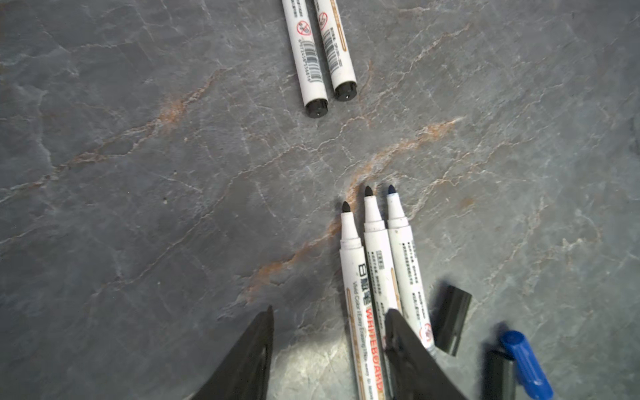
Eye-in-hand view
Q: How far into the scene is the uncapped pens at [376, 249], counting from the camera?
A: 12.5 centimetres
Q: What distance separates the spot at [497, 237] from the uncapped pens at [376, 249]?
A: 9.3 centimetres
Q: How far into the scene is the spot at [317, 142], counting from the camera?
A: 13.9 centimetres
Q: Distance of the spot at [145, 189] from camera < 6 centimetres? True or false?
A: false
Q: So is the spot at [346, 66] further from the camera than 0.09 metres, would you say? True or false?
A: true
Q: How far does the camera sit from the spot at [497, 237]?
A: 15.3 centimetres
